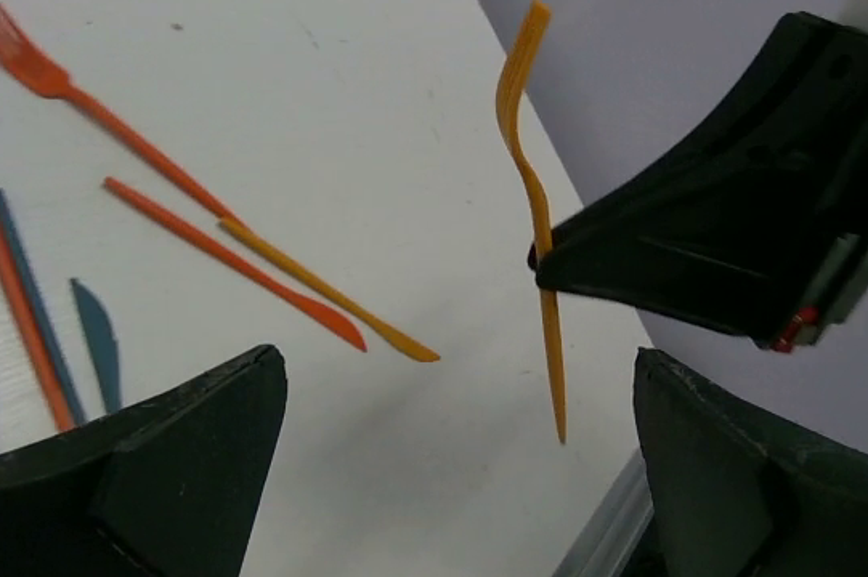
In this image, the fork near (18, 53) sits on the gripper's left.
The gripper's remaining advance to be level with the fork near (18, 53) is 224 mm.
